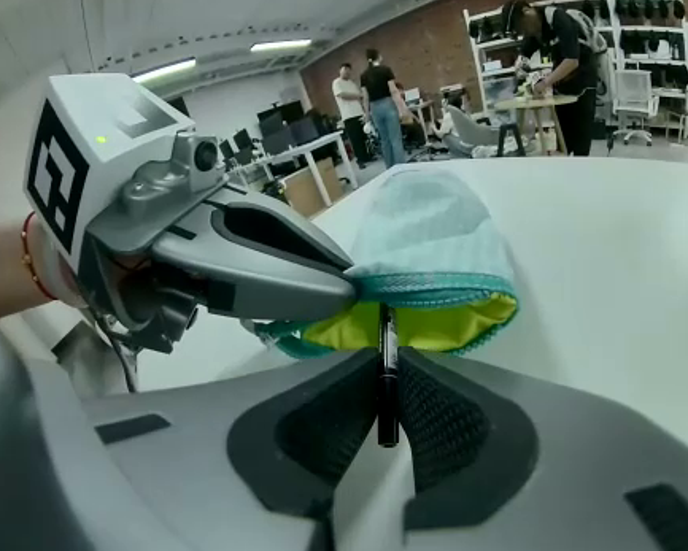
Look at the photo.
Operator: Which is at less depth: pixel column 356, row 18 or pixel column 448, row 126?
1) pixel column 448, row 126 2) pixel column 356, row 18
Robot: 1) pixel column 448, row 126
Operator: Tell me if pixel column 572, row 170 is farther away than pixel column 415, row 43.
1) No 2) Yes
Robot: 1) No
Operator: Find the distance between pixel column 316, row 34 and pixel column 356, row 18.
1) 2.23m 2) 1.38m 3) 0.85m 4) 3.60m
Robot: 3) 0.85m
Operator: I'm checking: pixel column 455, row 156 further than 6m from the camera?
1) No 2) Yes
Robot: 1) No
Operator: How far does the camera sit from pixel column 316, row 34?
1) 2.21m 2) 1.46m 3) 3.34m 4) 0.97m
Robot: 3) 3.34m
Operator: More than 1m between the camera and pixel column 374, row 165?
1) Yes 2) No
Robot: 1) Yes
Operator: Taking depth into account, what's the distance between pixel column 448, row 126 and pixel column 415, row 43?
1) 0.59m 2) 0.29m 3) 1.21m 4) 2.47m
Robot: 4) 2.47m
